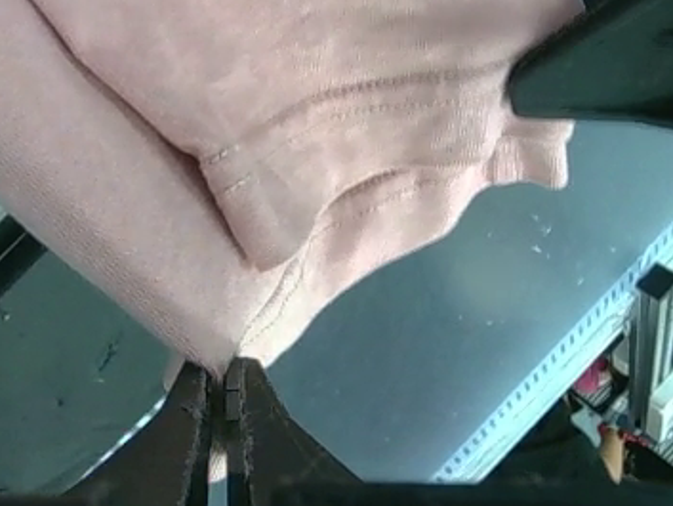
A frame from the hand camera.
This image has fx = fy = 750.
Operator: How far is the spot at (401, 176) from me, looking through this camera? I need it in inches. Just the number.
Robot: 7.8
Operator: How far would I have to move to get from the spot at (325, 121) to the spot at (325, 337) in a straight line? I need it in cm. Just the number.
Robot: 21.3
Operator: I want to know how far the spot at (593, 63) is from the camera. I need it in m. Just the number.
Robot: 0.178
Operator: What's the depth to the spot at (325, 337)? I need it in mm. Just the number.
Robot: 382
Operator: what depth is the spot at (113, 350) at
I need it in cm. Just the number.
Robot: 28.0
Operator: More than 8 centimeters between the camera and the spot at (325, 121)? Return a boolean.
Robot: true
